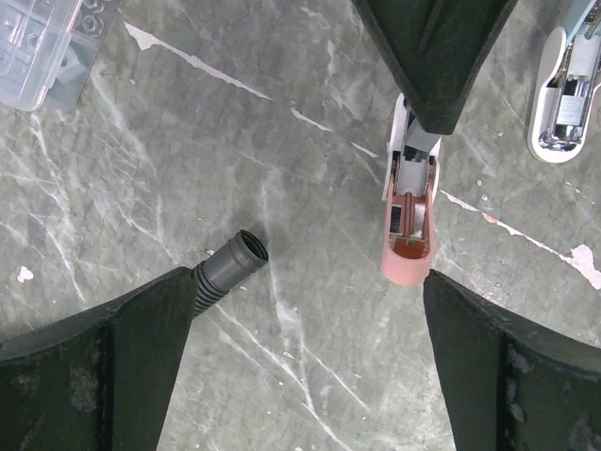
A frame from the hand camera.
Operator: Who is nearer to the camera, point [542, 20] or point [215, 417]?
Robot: Between point [542, 20] and point [215, 417], the one more in the foreground is point [542, 20].
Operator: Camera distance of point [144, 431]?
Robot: Along the camera's viewing axis, point [144, 431] is 4.3 inches out.
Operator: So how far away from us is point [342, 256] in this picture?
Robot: The estimated depth of point [342, 256] from the camera is 9.7 inches.
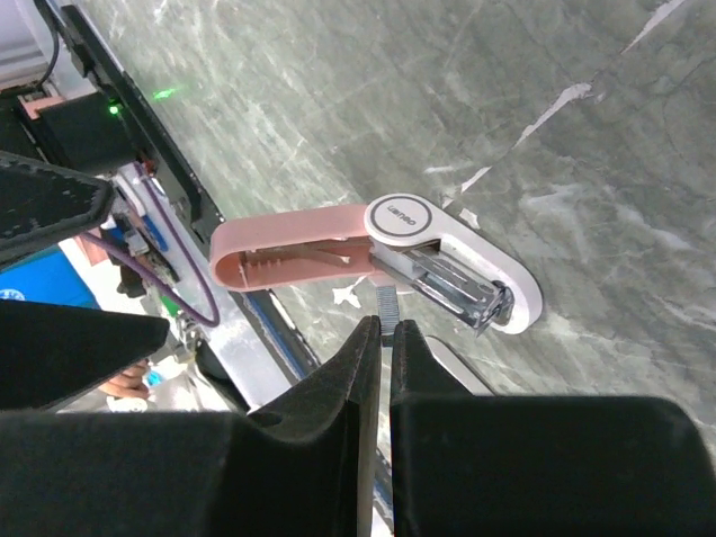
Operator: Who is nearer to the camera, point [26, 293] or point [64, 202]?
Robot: Between point [26, 293] and point [64, 202], the one more in the foreground is point [64, 202].
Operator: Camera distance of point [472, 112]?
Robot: Along the camera's viewing axis, point [472, 112] is 5.4 inches out.
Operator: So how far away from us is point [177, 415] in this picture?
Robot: The estimated depth of point [177, 415] from the camera is 1.4 inches.
